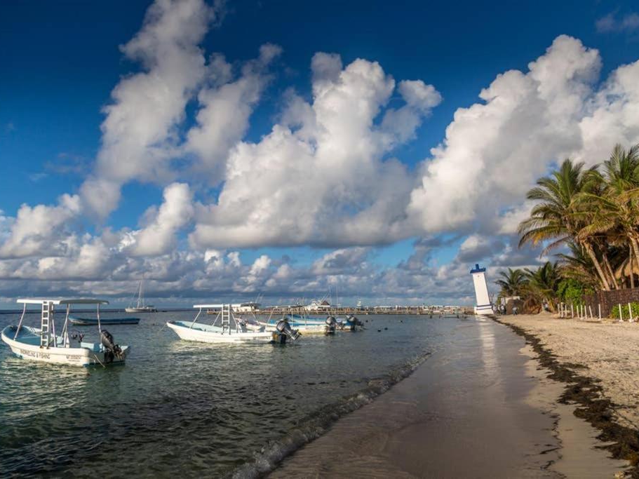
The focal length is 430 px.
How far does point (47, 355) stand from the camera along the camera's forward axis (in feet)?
75.5

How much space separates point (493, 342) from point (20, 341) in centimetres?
3157

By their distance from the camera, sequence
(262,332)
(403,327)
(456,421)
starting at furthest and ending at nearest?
(403,327), (262,332), (456,421)

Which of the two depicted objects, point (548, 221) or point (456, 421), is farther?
point (548, 221)

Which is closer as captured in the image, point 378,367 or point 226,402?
point 226,402

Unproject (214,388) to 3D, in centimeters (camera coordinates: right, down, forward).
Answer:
(-414, 587, 1688)

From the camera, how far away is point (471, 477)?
21.6 feet

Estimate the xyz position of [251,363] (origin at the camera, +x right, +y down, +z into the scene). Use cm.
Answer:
(-390, 709, 2447)

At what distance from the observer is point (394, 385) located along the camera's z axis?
16.2m

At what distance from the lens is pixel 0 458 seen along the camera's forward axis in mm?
9350

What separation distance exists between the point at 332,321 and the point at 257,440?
42.0m

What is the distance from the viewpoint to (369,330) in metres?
60.3

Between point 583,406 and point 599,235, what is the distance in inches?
1258

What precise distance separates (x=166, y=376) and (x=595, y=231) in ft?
107

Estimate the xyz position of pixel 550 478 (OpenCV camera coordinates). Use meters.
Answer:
(3.26, 3.38, 6.20)

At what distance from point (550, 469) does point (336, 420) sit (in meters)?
5.65

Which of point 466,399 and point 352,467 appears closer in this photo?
point 352,467

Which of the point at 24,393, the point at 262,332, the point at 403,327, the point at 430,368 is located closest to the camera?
the point at 24,393

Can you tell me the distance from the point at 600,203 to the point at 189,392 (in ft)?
105

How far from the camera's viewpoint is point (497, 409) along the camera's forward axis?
10922 mm

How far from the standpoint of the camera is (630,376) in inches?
487

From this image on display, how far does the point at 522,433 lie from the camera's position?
8.63 metres

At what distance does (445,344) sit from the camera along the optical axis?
33364 mm
